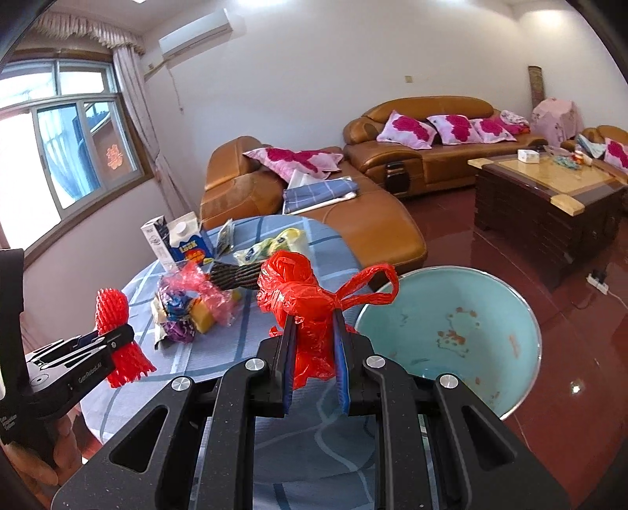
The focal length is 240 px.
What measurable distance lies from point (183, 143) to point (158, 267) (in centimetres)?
239.3

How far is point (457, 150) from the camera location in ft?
5.29

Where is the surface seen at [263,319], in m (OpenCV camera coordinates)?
(-0.060, 0.079, 0.297)

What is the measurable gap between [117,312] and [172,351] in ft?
0.44

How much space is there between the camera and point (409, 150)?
163.1cm

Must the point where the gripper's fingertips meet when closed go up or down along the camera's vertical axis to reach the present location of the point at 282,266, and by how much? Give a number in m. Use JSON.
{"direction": "up", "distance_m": 0.031}

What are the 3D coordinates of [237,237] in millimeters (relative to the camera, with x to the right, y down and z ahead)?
(-168, -47, 540)

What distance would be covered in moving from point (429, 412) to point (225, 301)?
0.874 ft

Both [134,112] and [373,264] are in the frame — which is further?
[134,112]

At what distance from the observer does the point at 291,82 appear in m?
2.07

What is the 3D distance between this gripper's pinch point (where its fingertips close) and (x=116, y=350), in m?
0.18

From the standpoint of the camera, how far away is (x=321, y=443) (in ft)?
0.70

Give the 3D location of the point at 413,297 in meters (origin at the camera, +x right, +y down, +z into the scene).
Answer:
(0.142, 0.056, 0.314)

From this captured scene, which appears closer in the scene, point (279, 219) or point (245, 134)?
point (279, 219)

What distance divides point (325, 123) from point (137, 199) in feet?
6.75

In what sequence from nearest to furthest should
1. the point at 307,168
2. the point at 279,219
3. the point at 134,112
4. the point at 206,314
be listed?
the point at 206,314
the point at 279,219
the point at 307,168
the point at 134,112

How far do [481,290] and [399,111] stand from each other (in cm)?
238.7

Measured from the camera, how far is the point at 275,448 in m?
0.18

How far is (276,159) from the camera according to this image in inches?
55.79

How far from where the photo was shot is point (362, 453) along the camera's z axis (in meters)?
0.22

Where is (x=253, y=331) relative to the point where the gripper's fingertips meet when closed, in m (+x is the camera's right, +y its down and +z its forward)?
(-0.071, 0.055, 0.154)

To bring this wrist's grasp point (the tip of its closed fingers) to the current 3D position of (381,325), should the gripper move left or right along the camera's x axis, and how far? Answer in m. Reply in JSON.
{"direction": "right", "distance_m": 0.093}

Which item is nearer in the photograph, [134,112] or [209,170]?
[209,170]

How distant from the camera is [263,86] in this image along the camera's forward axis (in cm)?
206.1

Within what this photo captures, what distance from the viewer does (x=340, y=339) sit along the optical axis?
9.4 cm

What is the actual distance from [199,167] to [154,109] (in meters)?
0.98

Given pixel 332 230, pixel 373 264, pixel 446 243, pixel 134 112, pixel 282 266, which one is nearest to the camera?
pixel 282 266
